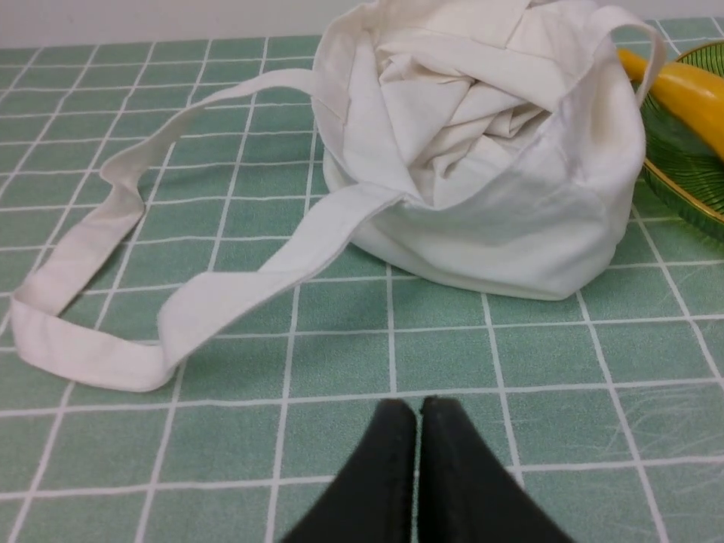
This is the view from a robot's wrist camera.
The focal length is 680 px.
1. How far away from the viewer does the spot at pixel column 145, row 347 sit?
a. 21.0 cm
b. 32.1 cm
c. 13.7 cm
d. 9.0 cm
b
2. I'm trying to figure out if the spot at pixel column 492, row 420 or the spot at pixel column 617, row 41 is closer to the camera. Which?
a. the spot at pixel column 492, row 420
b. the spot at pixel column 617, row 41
a
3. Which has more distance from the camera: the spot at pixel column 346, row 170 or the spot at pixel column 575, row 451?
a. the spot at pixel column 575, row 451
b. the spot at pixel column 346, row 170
b
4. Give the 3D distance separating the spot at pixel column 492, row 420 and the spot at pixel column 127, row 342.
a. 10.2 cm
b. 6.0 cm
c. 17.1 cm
c
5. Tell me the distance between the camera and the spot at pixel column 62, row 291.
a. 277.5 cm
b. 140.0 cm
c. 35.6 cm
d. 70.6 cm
c
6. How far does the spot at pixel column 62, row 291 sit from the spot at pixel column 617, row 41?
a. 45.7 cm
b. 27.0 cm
a
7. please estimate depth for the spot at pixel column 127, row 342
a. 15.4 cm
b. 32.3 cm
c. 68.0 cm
b
